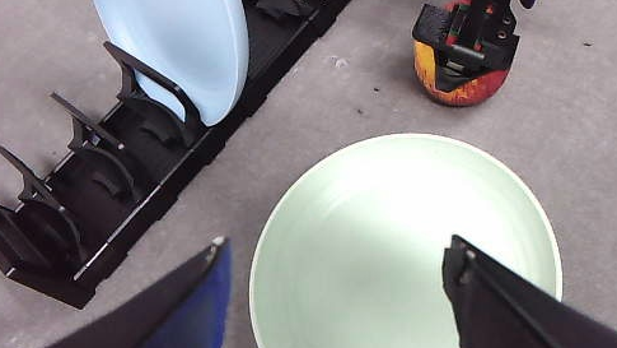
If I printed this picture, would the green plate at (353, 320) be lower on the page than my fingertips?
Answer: Yes.
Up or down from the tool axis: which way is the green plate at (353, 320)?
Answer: It's down.
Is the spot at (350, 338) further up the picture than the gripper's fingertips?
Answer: No.
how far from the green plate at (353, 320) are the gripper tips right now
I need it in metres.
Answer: Around 0.271 m to the green plate.
